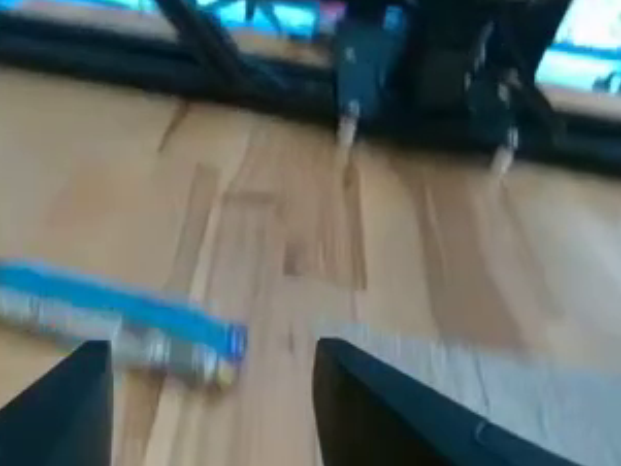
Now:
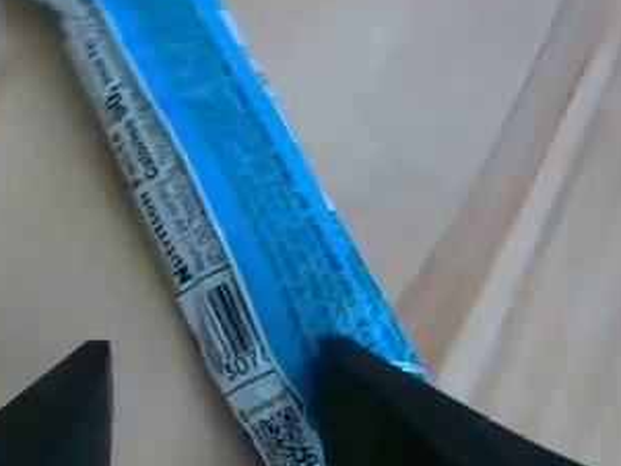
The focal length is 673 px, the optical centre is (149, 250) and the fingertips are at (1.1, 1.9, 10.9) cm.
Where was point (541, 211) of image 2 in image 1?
[205, 266]
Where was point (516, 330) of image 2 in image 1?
[210, 306]
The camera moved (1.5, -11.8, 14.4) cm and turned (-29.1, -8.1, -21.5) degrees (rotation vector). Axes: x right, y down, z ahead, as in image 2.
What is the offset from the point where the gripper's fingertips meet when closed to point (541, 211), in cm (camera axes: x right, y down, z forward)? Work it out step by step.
Same point in image 1: (205, 266)
Lens distortion: small
Corrected for the turn = (205, 266) rotated by (29.1, 8.1, 21.5) degrees = (375, -55)
Shift in y = -55 − 211 = -266 px
Pixels from centre = -55 − 250 = -305 px
Depth = (focal length × move down − pixels from centre × move ahead) ÷ shift = (673 × (-11.8) − (-305) × 14.4) ÷ (-266) = (-7941.4 − (-4392)) ÷ (-266) = -3549.4 ÷ (-266) = 13.3 cm
Right of the camera = (x − centre x) × depth ÷ focal length = (541 − 149) × 13.3 ÷ 673 = 7.7 cm
Down from the camera = (y − centre y) × depth ÷ focal length = (211 − 250) × 13.3 ÷ 673 = -0.8 cm
Offset = (right, down, depth) − fingertips = (7.7, -0.8, 13.3) − (1.1, 1.9, 10.9) = (6.6, -2.7, 2.4) cm
Between the fingers? no
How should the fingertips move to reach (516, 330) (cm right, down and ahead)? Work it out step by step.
Same point in image 1: (210, 306)
Lens distortion: small
Corrected for the turn = (210, 306) rotated by (29.1, 8.1, 21.5) degrees = (358, -7)
Shift in y = -7 − 330 = -337 px
Pixels from centre = -7 − 250 = -257 px
Depth = (focal length × move down − pixels from centre × move ahead) ÷ shift = (673 × (-11.8) − (-257) × 14.4) ÷ (-337) = (-7941.4 − (-3700.8)) ÷ (-337) = -4240.6 ÷ (-337) = 12.6 cm
Right of the camera = (x − centre x) × depth ÷ focal length = (516 − 149) × 12.6 ÷ 673 = 6.9 cm
Down from the camera = (y − centre y) × depth ÷ focal length = (330 − 250) × 12.6 ÷ 673 = 1.5 cm
Offset = (right, down, depth) − fingertips = (6.9, 1.5, 12.6) − (1.1, 1.9, 10.9) = (5.8, -0.4, 1.7) cm
Between the fingers? no
